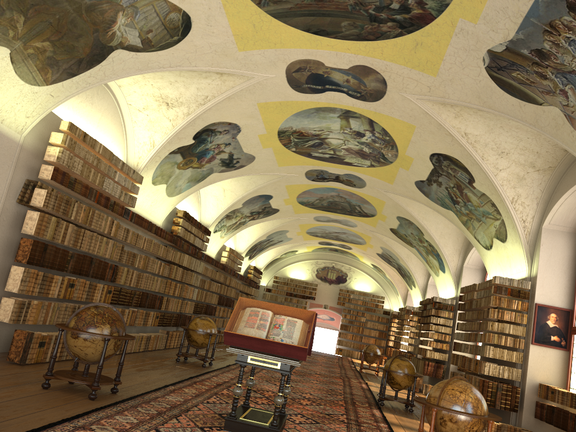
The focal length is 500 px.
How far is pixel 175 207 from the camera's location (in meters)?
18.5

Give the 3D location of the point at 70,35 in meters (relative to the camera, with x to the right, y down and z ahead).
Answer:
(-3.84, -3.35, 8.79)

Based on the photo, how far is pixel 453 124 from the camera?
11806 millimetres

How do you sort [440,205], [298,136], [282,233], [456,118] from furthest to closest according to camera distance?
[282,233] > [440,205] > [298,136] > [456,118]

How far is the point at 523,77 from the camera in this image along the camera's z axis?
872cm

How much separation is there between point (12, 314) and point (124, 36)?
18.5 ft

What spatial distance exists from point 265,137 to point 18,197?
776cm

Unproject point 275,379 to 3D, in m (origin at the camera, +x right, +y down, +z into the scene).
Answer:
(-0.37, 4.47, 14.54)

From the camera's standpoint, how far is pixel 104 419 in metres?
6.59

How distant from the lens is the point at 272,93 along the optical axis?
12.8m

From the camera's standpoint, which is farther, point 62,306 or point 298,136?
point 298,136

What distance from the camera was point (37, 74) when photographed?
29.5 ft

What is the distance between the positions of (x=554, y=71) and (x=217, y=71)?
22.8 feet

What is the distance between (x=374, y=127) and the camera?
45.7 ft

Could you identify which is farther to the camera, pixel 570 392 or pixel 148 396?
pixel 570 392

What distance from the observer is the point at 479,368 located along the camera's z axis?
41.1 ft

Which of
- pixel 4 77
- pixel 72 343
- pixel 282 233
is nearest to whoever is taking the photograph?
pixel 72 343

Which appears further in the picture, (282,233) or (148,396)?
(282,233)

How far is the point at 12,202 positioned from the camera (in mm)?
9738

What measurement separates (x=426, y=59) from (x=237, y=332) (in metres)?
6.53

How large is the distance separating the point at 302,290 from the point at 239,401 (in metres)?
27.8

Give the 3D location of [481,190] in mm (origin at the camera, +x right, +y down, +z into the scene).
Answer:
(5219, -945, 13470)

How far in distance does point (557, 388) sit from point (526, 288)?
2.41 meters
